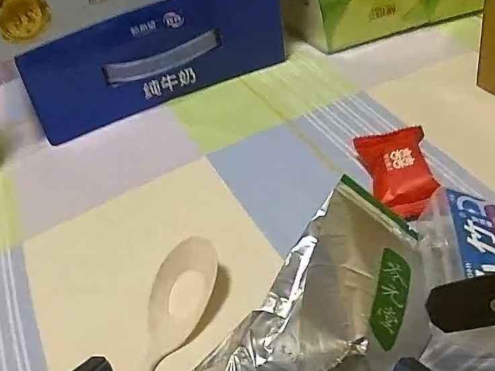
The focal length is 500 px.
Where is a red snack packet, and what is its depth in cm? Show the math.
Location: (394, 163)
Opposite edges: (373, 182), (428, 165)
Apparent size = √((428 - 373)² + (182 - 165)²) = 58 px
Physical size ≈ 3.6 cm
Distance = focal length · physical size / apparent size = 500 · 3.6 / 58 = 31.0 cm
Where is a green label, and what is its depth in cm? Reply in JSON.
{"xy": [394, 276], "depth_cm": 23.2}
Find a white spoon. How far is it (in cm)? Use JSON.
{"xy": [189, 270], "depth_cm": 26.2}
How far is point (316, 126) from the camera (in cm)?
37.1
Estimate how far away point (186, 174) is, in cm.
34.9
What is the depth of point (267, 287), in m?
0.275
